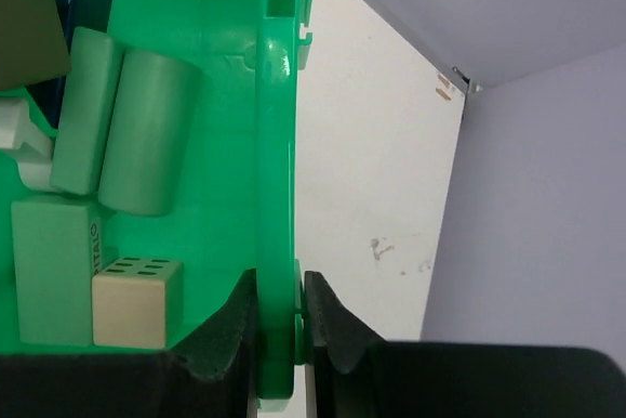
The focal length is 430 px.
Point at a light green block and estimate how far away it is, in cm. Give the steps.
Position in the image: (96, 52)
Endpoints: (70, 192), (101, 32)
Apparent span = sqrt((101 - 70)^2 + (192 - 32)^2) = 163 px
Physical span: about 6.9 cm
Depth = focal length * physical span / apparent span = 430 * 6.9 / 163 = 18.2 cm
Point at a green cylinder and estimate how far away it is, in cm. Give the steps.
Position in the image: (158, 85)
Endpoints: (131, 212), (165, 57)
Apparent span = sqrt((165 - 131)^2 + (212 - 57)^2) = 159 px
Physical span: about 7.0 cm
Depth = focal length * physical span / apparent span = 430 * 7.0 / 159 = 18.9 cm
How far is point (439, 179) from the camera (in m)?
0.53
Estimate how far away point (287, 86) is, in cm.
10.9
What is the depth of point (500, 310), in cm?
49.0
